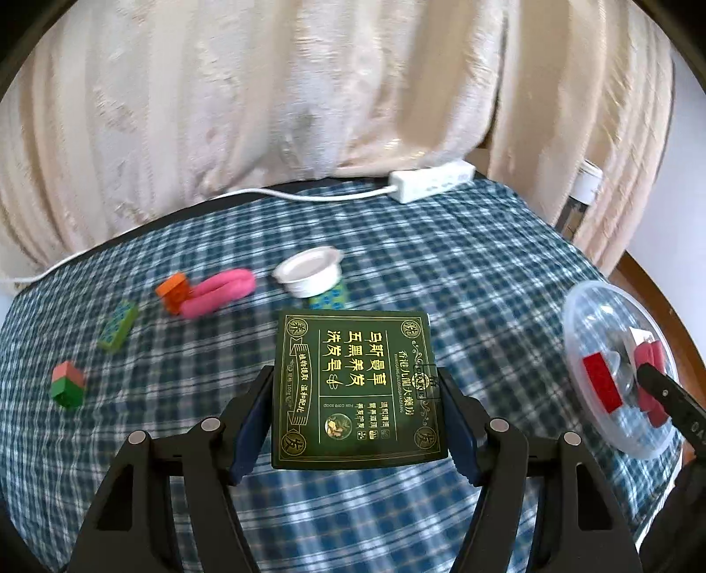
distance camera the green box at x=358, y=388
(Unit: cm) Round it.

10

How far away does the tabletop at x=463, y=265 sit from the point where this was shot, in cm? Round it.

29

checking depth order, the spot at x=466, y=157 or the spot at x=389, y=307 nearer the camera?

spot at x=389, y=307

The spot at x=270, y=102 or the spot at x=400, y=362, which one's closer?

spot at x=400, y=362

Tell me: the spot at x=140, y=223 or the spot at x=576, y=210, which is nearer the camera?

spot at x=140, y=223

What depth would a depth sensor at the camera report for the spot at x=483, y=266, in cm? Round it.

29

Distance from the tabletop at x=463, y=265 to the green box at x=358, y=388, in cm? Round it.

24

